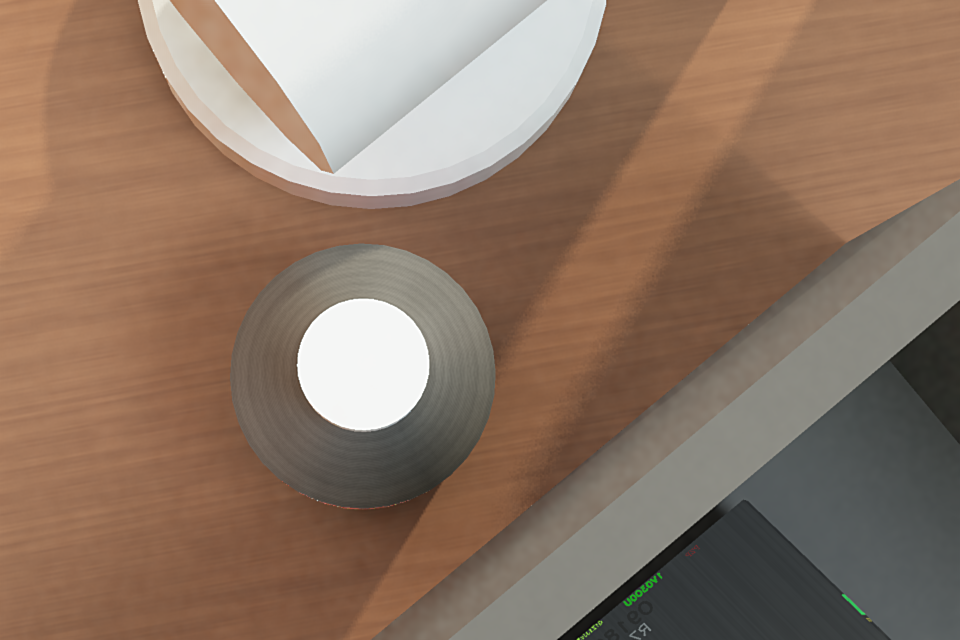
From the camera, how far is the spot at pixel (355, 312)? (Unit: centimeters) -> around 53.2 cm
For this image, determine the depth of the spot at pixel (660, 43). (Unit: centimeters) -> around 68.2 cm
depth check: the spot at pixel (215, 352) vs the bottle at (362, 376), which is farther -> the spot at pixel (215, 352)
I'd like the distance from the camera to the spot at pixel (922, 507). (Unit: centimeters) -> around 67.2 cm
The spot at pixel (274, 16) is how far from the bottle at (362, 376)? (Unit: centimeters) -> around 8.5 cm
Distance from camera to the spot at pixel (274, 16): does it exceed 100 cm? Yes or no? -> no
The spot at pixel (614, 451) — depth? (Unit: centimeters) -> around 60.2 cm
